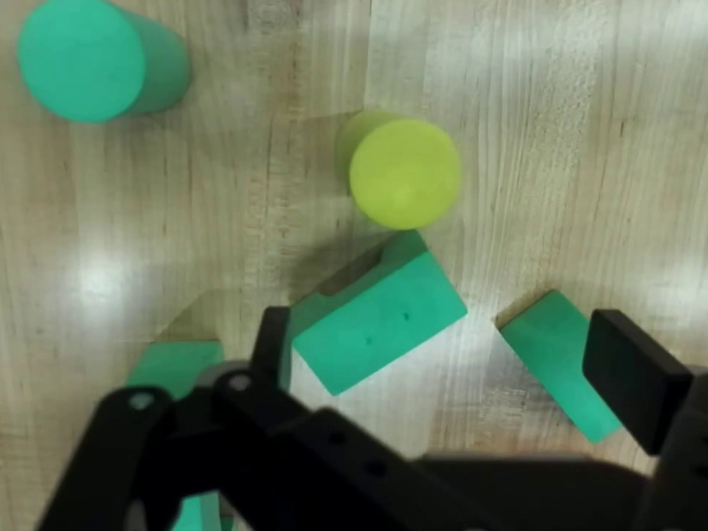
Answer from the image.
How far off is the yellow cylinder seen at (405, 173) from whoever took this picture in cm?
18.2
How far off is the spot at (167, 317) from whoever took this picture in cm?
27.6
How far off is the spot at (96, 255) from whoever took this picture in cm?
26.3
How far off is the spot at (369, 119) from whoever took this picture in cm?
21.2
